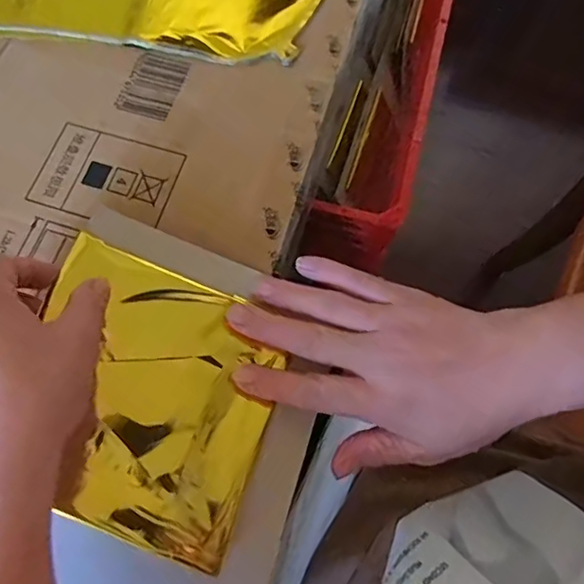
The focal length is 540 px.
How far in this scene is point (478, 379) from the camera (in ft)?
0.928

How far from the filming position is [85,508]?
0.863ft

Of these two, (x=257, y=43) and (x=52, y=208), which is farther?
(x=257, y=43)

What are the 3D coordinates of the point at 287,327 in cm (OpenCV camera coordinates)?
(-0.3, 1.9, 30.6)

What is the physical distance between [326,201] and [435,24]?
333 mm

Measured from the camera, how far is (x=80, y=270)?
294 mm

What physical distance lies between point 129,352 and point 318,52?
258mm

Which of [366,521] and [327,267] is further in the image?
[366,521]

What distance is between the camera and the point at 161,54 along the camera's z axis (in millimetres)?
381

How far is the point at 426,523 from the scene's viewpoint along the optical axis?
34.3 cm

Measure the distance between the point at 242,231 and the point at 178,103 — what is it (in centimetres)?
11.0

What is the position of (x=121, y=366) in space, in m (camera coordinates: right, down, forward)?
(-0.094, 0.040, 0.291)

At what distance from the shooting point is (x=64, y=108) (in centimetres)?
35.9

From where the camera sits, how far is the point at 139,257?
308 millimetres

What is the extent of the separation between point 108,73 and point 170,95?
51 mm

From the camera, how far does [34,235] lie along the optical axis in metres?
0.328

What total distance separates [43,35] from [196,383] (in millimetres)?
290

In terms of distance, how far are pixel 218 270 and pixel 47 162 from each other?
0.143m

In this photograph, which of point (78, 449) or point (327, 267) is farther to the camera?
point (327, 267)

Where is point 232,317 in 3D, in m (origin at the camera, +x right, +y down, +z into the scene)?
(-0.035, 0.014, 0.308)

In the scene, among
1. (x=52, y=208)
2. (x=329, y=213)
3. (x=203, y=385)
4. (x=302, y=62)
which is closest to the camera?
(x=203, y=385)

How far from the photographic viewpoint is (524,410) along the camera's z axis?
28.9 cm

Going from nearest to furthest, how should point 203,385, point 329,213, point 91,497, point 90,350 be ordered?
point 90,350 → point 91,497 → point 203,385 → point 329,213
